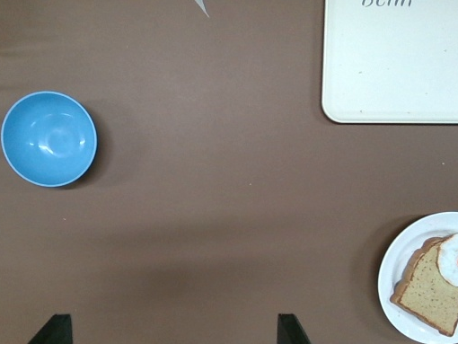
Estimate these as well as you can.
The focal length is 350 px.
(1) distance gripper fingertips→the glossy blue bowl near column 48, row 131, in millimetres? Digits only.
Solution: 447
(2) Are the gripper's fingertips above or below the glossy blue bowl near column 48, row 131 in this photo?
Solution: below
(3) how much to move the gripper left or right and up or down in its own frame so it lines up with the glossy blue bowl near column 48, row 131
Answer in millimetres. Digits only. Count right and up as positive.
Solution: [-217, 118]
